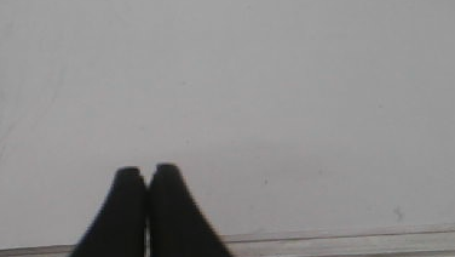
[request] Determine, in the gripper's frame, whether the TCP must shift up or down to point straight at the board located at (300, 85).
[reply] down
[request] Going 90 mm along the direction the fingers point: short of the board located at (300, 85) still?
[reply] yes
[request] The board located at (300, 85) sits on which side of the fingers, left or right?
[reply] right
